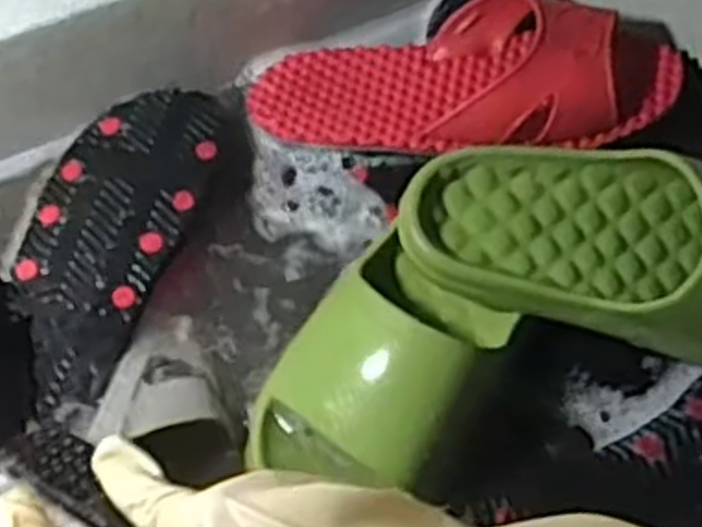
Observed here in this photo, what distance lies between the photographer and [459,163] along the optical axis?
1.967ft

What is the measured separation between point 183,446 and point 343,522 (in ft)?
0.636

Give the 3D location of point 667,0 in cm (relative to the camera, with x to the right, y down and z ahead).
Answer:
(18.4, -15.4, 68.1)

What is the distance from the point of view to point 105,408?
1.793 feet

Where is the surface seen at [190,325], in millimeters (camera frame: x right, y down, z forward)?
(-92, 35, 601)

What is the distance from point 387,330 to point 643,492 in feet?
0.488

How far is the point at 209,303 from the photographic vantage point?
2.000 feet

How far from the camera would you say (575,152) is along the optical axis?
608mm

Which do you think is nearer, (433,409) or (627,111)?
(433,409)

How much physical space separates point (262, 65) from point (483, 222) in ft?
0.678

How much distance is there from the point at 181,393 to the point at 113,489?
0.432 feet

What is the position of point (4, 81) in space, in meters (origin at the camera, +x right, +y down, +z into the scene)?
(-0.205, -0.109, 0.614)

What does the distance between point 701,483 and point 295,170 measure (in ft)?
0.960

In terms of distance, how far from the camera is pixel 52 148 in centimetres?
66.5

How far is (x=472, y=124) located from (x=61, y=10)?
247 millimetres

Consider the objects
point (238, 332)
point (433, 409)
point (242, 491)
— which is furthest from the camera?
point (238, 332)

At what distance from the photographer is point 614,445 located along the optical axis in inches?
22.27

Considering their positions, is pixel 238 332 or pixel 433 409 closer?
pixel 433 409

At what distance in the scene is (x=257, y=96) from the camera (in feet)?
2.273

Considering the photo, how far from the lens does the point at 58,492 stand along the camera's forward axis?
1.425 ft

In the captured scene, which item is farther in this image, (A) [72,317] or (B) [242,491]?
(A) [72,317]

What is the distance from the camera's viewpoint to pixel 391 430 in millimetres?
545

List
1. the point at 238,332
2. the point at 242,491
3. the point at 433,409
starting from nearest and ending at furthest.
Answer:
the point at 242,491, the point at 433,409, the point at 238,332
